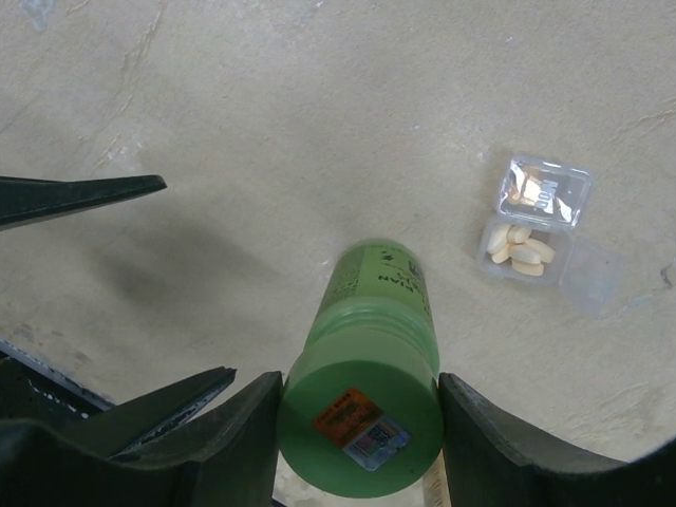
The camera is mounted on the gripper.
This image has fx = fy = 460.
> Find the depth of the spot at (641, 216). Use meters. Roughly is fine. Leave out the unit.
0.22
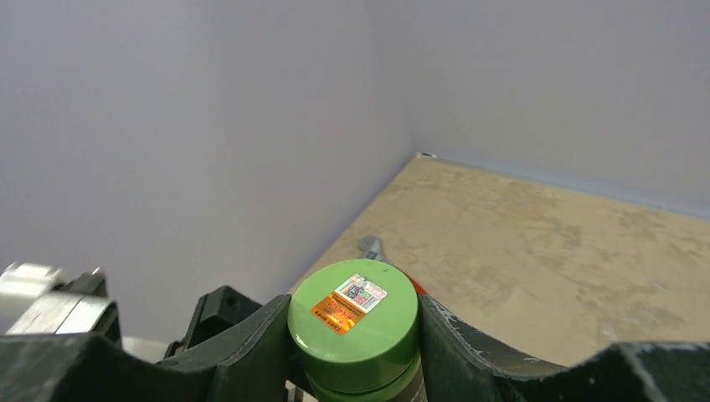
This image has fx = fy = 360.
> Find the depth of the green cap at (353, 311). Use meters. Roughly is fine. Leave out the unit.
0.13
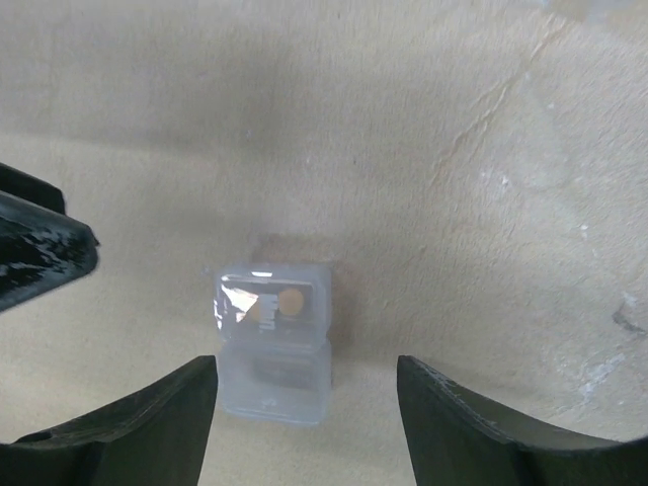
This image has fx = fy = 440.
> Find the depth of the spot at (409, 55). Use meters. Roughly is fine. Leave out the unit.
0.15
